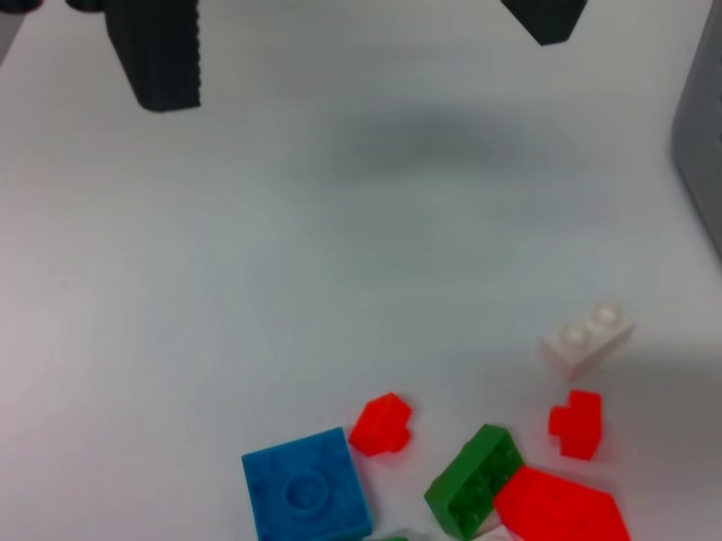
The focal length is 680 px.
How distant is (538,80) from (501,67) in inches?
0.87

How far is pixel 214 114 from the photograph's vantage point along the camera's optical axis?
340 millimetres

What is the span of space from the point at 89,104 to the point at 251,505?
0.23 metres

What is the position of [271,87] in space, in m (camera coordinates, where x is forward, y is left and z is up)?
(0.354, 0.050, 0.096)

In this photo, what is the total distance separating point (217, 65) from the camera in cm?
36.8

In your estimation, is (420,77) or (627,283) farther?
(420,77)

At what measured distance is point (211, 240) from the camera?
0.28 meters

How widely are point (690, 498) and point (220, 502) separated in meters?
0.14

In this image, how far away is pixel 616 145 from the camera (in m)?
0.32

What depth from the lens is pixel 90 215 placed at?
0.29 m

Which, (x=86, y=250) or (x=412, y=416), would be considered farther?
(x=86, y=250)

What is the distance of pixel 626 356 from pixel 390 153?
0.14 meters

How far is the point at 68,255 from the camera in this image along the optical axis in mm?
279

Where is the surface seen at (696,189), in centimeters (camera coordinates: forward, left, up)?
(28.1, -13.4, 3.4)

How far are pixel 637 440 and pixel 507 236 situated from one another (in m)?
0.10

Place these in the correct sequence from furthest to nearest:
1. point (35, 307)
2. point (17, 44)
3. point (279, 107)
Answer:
point (17, 44) > point (279, 107) > point (35, 307)

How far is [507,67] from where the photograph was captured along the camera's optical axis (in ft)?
1.19

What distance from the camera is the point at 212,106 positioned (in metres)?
0.34

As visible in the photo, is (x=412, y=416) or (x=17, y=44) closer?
(x=412, y=416)

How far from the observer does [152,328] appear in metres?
0.25

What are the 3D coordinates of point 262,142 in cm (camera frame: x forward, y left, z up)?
(32.5, 5.0, 6.2)

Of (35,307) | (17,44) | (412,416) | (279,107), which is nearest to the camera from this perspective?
(412,416)

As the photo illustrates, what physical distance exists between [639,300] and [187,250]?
6.99 inches
